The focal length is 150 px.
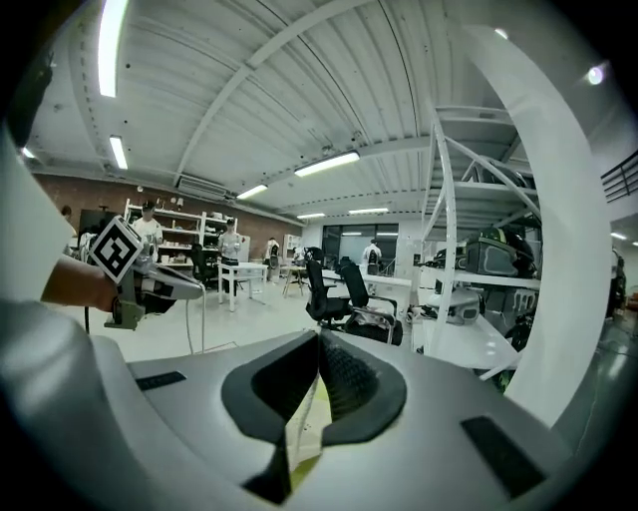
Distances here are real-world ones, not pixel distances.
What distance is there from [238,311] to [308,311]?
1.41 m

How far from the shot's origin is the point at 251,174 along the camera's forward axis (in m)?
3.16

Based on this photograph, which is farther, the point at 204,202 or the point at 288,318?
the point at 204,202

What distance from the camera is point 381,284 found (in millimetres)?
2227

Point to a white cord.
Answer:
(300,420)

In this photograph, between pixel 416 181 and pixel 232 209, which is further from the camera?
pixel 232 209

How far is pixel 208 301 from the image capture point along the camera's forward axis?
2.48 metres

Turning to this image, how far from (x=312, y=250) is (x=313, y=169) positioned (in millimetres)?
1546

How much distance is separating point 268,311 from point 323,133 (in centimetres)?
306.8

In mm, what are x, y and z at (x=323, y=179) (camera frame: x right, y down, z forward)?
(55, -1875, 3397)

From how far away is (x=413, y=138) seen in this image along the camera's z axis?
5.469 feet

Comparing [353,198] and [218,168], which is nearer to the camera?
[218,168]

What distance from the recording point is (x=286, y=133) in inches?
75.59

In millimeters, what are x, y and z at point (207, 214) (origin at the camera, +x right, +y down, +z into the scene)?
(-3378, -1276, 3787)

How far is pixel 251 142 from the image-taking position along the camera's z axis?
81.89 inches

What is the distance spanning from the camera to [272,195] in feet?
14.58

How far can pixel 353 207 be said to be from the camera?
4538 mm

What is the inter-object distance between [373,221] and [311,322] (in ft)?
12.86
